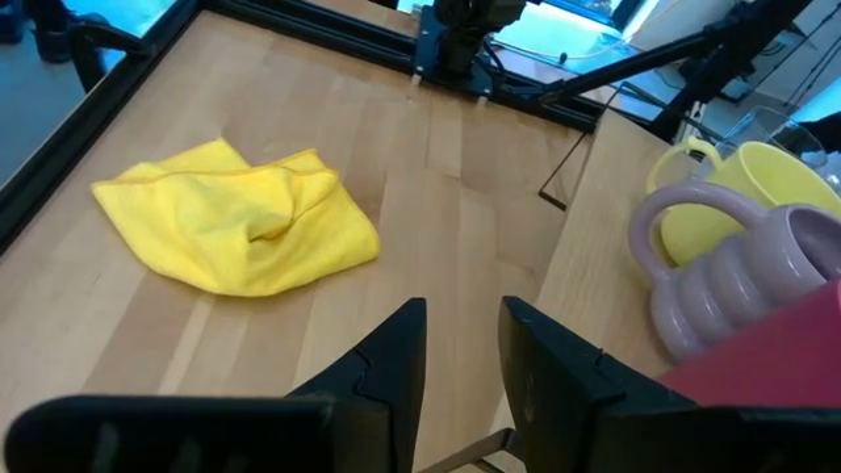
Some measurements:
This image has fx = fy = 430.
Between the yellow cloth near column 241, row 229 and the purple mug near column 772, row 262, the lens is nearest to the purple mug.
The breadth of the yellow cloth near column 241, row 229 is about 7.8 inches.
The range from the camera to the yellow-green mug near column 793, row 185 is 12.7 inches.
